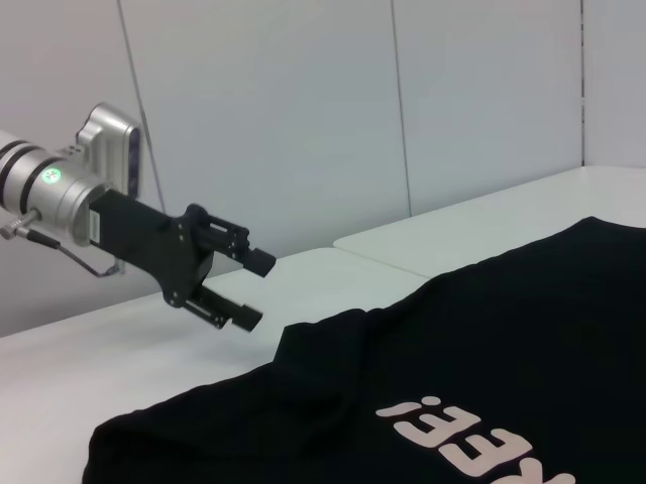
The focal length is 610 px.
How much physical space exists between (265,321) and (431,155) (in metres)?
0.493

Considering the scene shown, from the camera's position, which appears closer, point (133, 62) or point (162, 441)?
point (162, 441)

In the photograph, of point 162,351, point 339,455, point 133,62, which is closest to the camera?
point 339,455

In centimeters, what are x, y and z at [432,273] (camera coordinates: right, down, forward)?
(12.2, 3.6, 72.2)

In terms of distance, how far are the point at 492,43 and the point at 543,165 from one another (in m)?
0.252

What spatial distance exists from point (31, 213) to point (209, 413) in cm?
22.8

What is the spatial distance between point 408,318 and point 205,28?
0.487m

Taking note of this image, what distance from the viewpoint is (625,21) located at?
1.033 m

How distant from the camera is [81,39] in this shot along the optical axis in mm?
756

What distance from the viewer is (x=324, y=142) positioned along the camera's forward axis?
928 mm

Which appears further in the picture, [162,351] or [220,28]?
[220,28]

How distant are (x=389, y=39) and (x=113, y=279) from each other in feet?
1.758

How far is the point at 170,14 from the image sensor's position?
2.606 feet

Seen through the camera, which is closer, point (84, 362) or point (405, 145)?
point (84, 362)

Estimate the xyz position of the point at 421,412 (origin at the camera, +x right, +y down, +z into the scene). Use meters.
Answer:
(0.064, 0.118, 0.427)

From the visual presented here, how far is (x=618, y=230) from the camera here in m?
0.763

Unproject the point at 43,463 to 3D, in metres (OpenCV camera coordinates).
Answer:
(-0.210, 0.162, 0.453)

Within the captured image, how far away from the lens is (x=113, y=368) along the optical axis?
23.46 inches

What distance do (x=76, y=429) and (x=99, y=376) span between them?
93 mm

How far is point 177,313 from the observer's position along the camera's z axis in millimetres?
718

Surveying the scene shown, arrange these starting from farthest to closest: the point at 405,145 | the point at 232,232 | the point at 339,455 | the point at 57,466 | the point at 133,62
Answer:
the point at 405,145
the point at 133,62
the point at 232,232
the point at 57,466
the point at 339,455

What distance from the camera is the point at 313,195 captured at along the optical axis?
93.9 cm

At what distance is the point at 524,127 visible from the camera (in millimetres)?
1094
